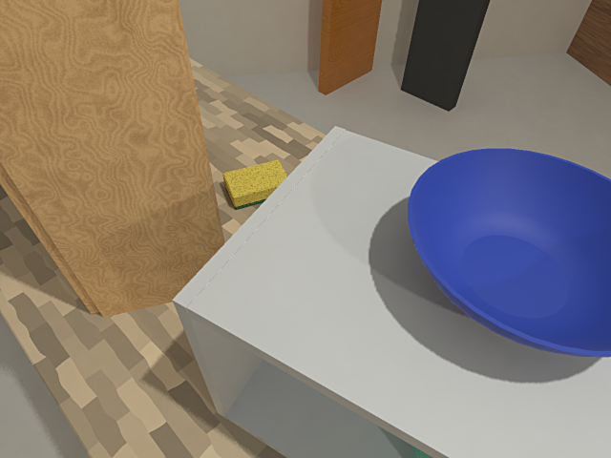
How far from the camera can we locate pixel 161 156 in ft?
1.278

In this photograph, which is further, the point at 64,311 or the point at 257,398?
the point at 64,311

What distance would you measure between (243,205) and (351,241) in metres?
0.375

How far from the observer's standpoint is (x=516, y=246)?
0.324 meters

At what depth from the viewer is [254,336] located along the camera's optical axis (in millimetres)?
272

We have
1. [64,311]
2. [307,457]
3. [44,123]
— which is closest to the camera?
[44,123]

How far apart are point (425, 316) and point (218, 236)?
28.1cm

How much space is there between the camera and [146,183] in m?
0.406

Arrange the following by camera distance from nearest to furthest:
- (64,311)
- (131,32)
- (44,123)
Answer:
(131,32)
(44,123)
(64,311)

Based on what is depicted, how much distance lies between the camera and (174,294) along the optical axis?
54.5 centimetres

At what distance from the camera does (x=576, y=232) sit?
0.318 metres

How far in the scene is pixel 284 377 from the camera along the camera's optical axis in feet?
1.564

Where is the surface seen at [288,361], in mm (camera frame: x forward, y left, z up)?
(261, 11, -84)

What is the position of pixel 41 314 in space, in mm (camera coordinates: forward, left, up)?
(539, 345, -112)

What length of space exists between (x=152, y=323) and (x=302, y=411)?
0.737 ft

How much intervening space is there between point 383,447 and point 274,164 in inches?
18.08

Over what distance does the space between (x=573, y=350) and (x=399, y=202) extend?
0.180 m

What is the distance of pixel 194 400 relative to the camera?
46.9 centimetres

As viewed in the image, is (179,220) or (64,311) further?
(64,311)

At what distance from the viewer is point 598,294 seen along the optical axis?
0.288 meters

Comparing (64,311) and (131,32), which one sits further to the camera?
(64,311)

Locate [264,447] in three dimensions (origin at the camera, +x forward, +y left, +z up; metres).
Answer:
(0.438, 0.043, -0.233)

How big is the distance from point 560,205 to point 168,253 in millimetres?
400
